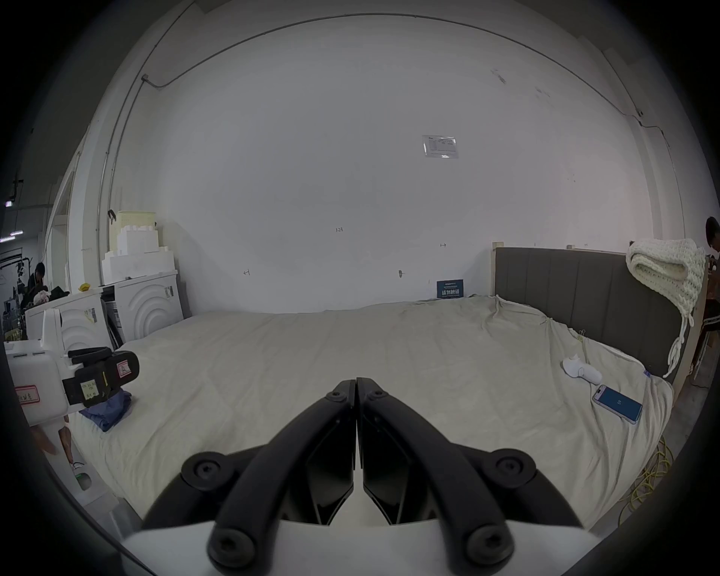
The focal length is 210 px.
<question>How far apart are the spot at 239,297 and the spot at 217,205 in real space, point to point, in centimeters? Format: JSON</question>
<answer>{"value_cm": 67.1}</answer>
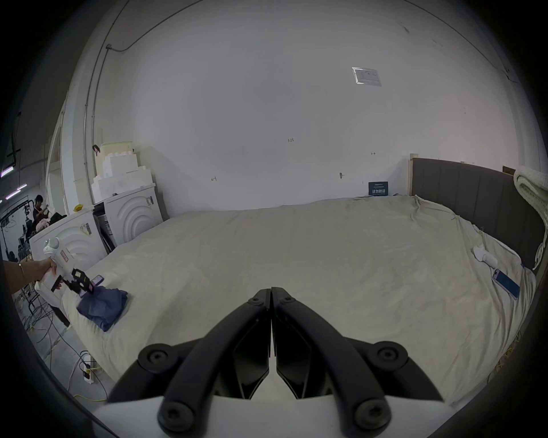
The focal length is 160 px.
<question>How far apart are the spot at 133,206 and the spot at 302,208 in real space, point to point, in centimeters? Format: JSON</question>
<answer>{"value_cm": 128.3}</answer>
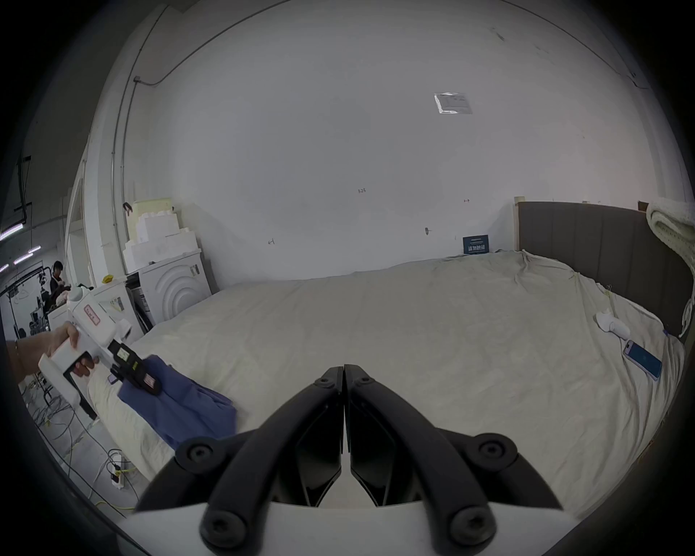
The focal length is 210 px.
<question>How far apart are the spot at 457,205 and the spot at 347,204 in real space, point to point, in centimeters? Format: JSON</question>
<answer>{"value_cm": 64.9}</answer>
